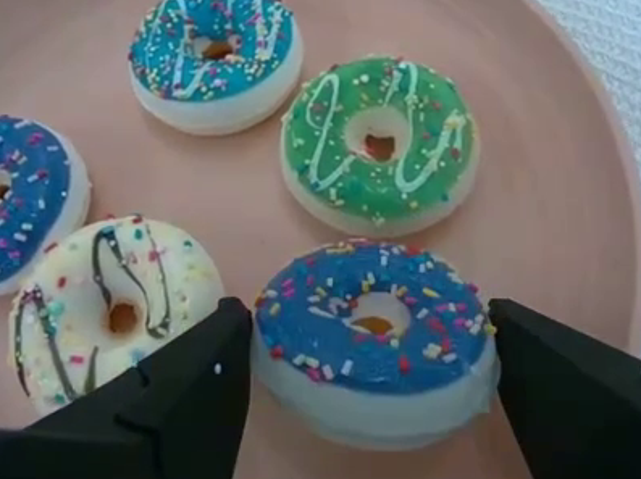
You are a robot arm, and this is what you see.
the blue sprinkled mini donut at [372, 341] real width: 0.045 m
the pink plate at [562, 147] distance from lens: 0.123 m
the blue sprinkled mini donut at [372, 341] depth from viewpoint: 0.095 m
